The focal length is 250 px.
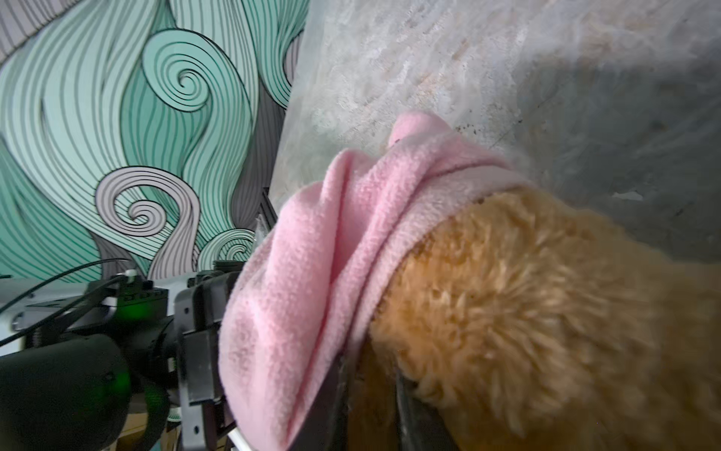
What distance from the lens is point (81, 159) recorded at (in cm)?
47.6

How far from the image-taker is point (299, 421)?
7.6 centimetres

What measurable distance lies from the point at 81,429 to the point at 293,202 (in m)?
0.147

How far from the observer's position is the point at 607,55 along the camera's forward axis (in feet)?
0.458

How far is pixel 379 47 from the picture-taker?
305 millimetres

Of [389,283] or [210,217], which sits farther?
[210,217]

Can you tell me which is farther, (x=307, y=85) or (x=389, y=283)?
(x=307, y=85)

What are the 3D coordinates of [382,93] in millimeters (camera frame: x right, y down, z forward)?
(13, -141, 297)

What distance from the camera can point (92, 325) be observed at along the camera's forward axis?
0.529 ft

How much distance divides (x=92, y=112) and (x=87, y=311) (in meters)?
0.490

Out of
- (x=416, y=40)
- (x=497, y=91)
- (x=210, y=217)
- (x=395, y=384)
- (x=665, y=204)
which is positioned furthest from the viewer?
(x=210, y=217)

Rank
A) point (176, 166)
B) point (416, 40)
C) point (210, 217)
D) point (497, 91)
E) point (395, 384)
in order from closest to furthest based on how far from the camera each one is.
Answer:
point (395, 384) → point (497, 91) → point (416, 40) → point (176, 166) → point (210, 217)

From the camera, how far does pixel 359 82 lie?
1.105 feet

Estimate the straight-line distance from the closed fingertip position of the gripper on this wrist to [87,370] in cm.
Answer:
14.2

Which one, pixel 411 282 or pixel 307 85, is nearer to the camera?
pixel 411 282

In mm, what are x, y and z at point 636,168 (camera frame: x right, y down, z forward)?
(134, -26, 128)

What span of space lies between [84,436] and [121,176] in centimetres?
57.4

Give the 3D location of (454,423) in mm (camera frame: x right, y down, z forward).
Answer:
(21, 48, 64)

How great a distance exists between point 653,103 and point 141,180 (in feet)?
2.465

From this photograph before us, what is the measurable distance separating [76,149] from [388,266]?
68.8 cm

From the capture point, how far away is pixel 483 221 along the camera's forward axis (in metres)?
0.074

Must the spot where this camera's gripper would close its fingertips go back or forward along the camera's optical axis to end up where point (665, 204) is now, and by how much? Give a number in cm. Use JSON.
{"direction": "forward", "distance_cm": 2.5}

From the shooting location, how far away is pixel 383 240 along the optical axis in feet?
0.252

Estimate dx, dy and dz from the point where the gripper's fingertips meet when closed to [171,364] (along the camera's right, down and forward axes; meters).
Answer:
(-0.113, 0.026, 0.051)

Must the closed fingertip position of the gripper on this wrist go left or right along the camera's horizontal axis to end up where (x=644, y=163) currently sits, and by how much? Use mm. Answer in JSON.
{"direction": "right", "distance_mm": 137}

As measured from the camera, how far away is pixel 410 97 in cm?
26.0

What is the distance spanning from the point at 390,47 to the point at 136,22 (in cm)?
46.3
